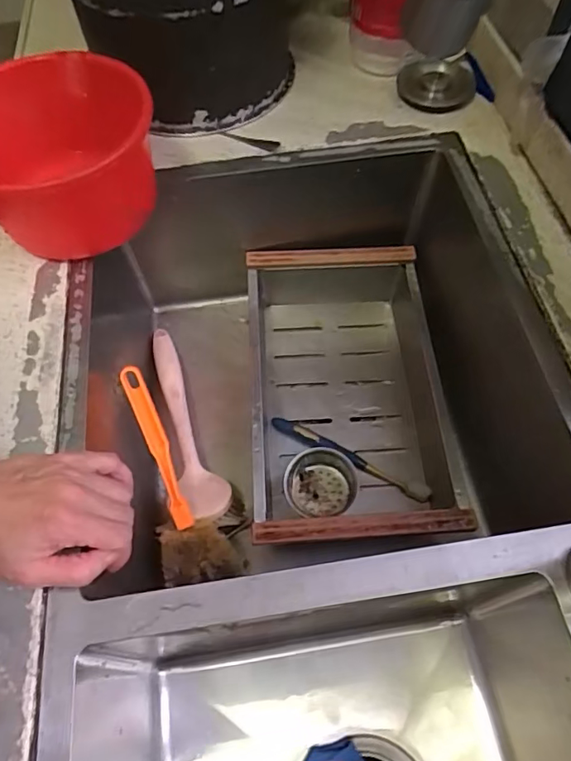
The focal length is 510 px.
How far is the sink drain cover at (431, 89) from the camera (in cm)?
56.2
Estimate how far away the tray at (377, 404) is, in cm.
57.2
